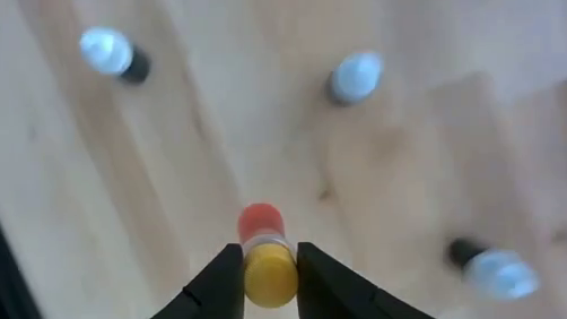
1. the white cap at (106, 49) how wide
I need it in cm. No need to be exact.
About 2 cm.
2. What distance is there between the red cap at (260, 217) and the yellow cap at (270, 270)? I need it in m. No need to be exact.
About 0.06 m.
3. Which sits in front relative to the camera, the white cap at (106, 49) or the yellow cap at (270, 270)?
The yellow cap.
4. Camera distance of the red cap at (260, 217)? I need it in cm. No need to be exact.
About 16 cm.
